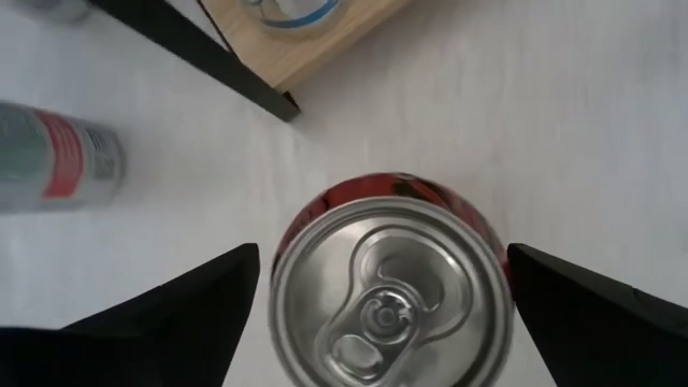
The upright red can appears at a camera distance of 8.2 centimetres.
